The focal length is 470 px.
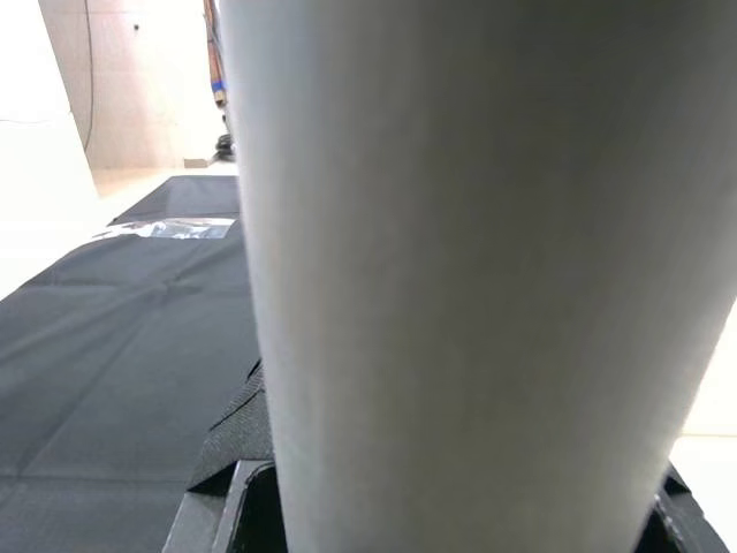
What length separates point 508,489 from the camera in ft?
0.181

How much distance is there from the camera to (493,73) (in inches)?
1.52

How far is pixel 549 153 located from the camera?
0.133ft

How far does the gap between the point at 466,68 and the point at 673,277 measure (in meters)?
0.029

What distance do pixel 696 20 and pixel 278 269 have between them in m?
0.045

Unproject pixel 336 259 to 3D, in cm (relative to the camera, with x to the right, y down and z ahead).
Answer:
(-0.3, -0.1, 4.8)

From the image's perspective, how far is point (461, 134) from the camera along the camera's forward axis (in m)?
0.041

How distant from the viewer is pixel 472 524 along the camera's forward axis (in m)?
0.057

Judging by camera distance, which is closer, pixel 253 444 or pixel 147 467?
pixel 253 444

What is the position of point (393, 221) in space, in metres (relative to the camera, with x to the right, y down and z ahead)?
(0.002, -0.005, 0.045)

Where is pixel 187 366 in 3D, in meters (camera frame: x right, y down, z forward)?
(-0.125, 0.064, 0.316)

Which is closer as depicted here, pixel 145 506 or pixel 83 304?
pixel 145 506

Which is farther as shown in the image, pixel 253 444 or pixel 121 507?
pixel 121 507

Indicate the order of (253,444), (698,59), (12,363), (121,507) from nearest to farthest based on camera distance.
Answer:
(698,59), (253,444), (121,507), (12,363)

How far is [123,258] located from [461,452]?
478mm

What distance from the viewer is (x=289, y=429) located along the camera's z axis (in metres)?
0.061

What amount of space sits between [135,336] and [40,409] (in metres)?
0.077

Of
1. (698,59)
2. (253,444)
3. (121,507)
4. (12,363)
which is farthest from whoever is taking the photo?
(12,363)

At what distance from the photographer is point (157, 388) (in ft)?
0.976

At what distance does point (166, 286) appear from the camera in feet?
1.345

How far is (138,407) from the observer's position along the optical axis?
0.284 metres

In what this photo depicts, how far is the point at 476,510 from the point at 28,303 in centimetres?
44.2
